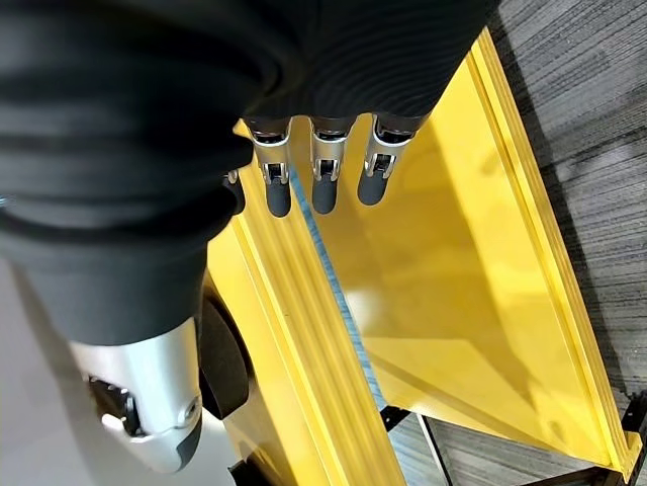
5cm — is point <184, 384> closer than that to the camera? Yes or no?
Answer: No
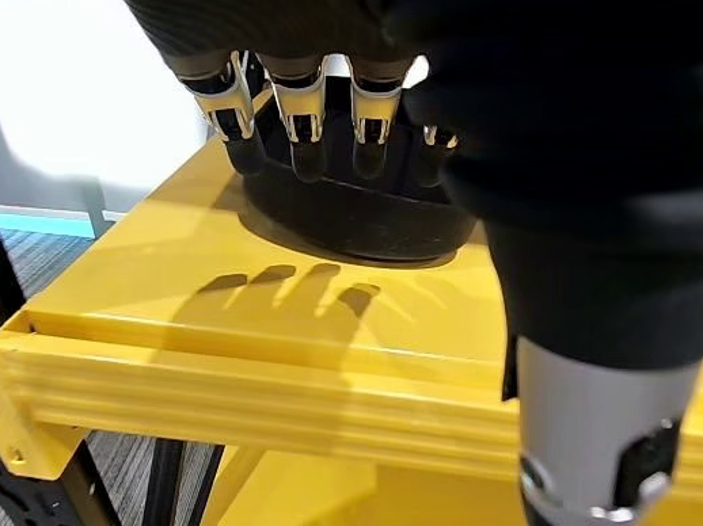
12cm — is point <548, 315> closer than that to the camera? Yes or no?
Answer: Yes
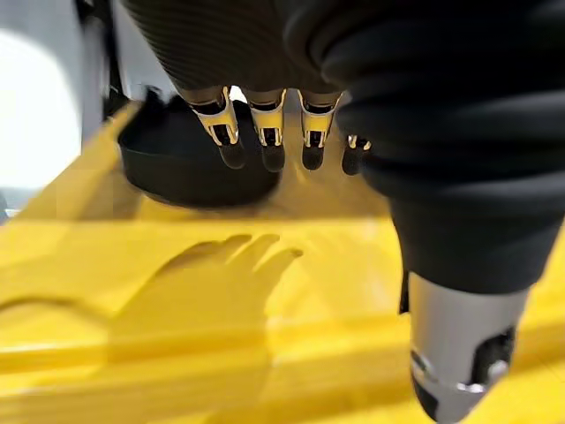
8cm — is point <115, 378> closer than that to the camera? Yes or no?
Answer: No
